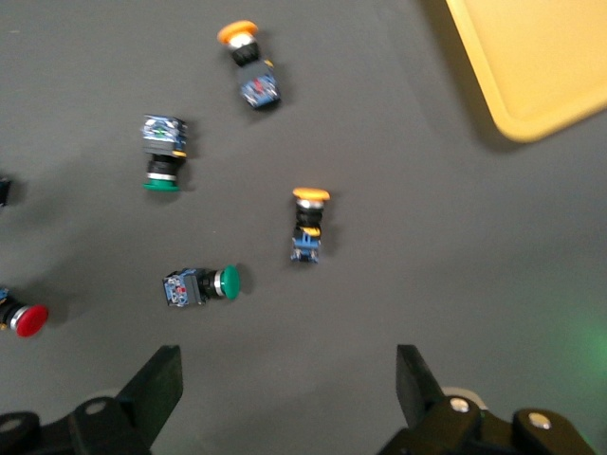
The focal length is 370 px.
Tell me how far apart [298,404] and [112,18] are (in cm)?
49.4

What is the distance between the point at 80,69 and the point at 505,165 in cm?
47.6

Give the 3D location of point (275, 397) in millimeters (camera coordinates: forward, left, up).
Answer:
(465, 39, -215)

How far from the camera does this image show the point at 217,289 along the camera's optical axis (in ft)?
1.322

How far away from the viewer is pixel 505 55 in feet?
1.227

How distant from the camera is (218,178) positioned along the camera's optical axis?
41.3 centimetres

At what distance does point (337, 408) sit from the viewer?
0.466 meters

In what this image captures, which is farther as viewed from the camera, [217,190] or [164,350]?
[217,190]

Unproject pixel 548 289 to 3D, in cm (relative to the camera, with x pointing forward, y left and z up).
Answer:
(42.6, -28.4, -7.1)

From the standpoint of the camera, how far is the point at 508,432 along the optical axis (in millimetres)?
98

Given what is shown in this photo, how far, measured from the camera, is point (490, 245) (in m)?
0.418

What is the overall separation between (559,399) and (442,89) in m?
0.405

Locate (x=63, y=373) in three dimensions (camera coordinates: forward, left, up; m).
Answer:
(0.469, 0.314, -0.187)

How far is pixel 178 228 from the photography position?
426 mm

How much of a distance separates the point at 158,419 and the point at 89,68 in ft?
1.322

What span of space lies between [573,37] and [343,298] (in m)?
0.364

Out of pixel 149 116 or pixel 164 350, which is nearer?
pixel 164 350

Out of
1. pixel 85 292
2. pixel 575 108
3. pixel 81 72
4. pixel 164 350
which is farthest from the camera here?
pixel 85 292

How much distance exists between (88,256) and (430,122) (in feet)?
1.388

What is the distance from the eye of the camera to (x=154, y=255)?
433mm

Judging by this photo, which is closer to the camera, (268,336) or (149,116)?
(149,116)

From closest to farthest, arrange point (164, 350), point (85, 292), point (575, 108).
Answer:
point (164, 350) → point (575, 108) → point (85, 292)

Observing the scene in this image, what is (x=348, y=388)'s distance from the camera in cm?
46.0
